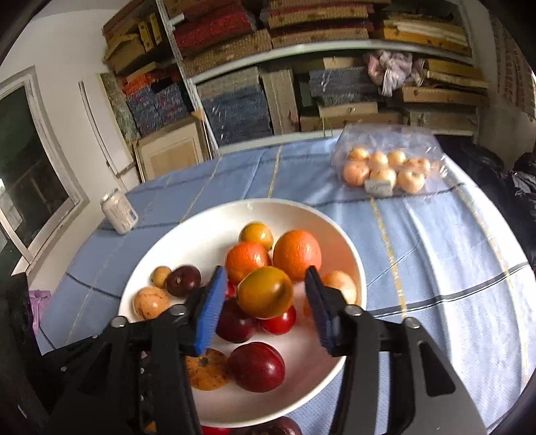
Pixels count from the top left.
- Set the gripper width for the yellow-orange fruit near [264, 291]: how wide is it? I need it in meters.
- My estimate is 0.036 m.
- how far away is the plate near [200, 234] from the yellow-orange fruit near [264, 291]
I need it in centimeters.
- Roughly 17.8 cm in a straight line.
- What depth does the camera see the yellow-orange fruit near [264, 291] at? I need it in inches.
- The depth is 4.6 in.
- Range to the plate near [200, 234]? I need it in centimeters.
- Depth: 27.0 cm.
